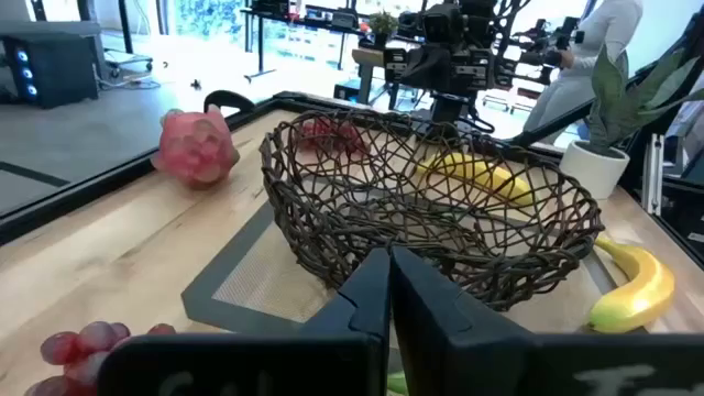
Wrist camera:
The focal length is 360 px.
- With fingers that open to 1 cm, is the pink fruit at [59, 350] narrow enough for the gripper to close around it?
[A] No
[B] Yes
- A
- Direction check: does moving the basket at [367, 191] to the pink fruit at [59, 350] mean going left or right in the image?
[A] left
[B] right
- A
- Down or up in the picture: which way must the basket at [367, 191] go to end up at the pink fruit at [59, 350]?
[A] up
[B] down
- B
